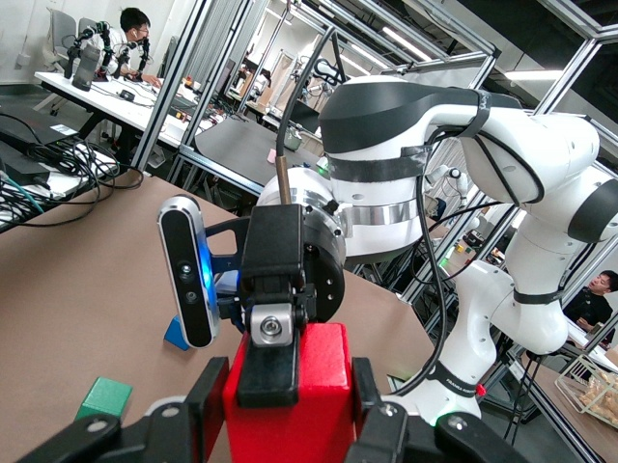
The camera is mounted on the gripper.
Q1. Find out if pixel 101,349 is farther than 40 cm from the camera
Write 1 for yes and 0 for no.
A1. 1

Q2. The block near 323,405 — depth in centimeters? Just the number.
A2. 13.6

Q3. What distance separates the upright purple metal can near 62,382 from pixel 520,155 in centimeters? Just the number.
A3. Can't see any upright purple metal can

Q4. Tell me whether pixel 463,292 is closer to the camera than pixel 426,349. Write 1 for yes and 0 for no.
A4. 1

